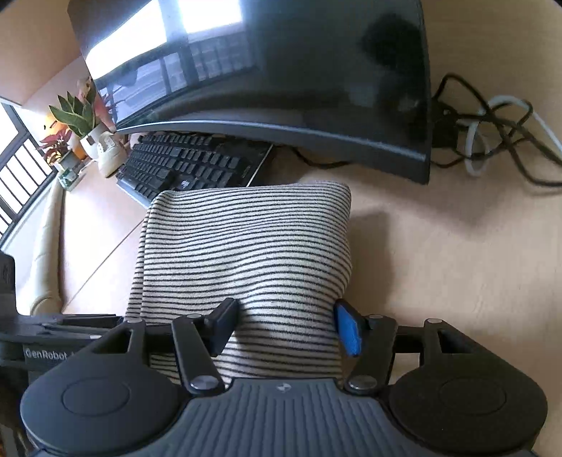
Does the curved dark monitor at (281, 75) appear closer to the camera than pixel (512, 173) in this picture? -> Yes.
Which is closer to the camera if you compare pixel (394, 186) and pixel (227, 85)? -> Pixel (227, 85).
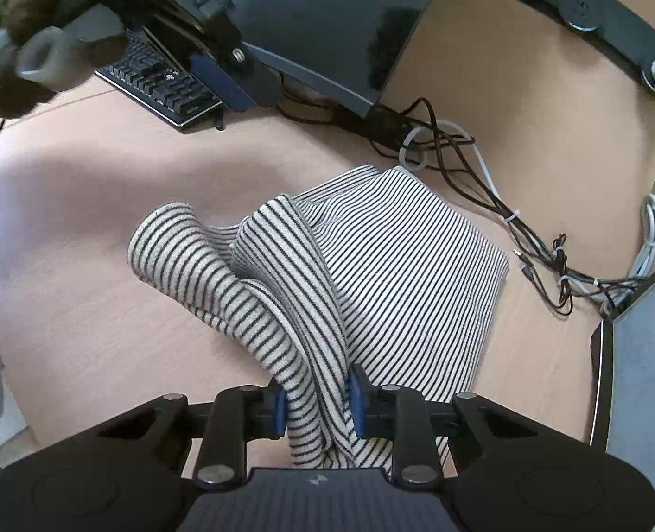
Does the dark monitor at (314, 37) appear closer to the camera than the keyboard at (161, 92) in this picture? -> Yes.
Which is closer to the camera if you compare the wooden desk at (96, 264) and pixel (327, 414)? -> Pixel (327, 414).
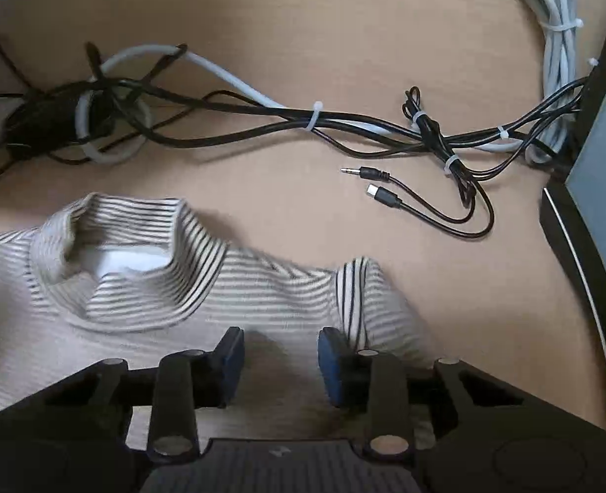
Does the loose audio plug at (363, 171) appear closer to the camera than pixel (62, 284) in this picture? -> No.
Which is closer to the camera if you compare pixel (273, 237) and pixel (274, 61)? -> Pixel (273, 237).
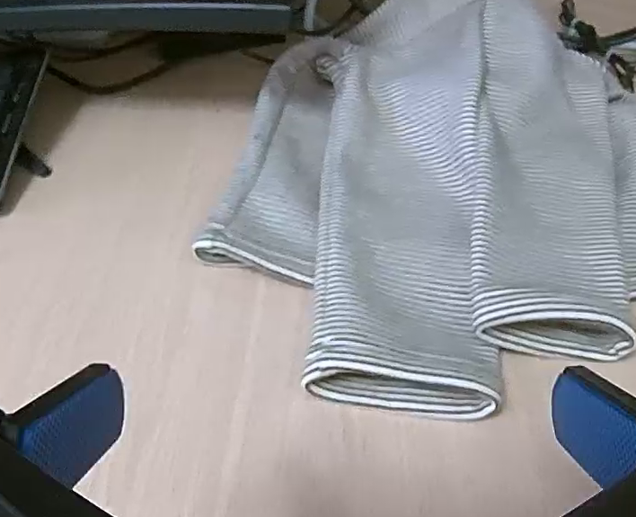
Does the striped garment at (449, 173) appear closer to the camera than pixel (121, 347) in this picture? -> No.
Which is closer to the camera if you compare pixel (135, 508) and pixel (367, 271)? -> Pixel (135, 508).
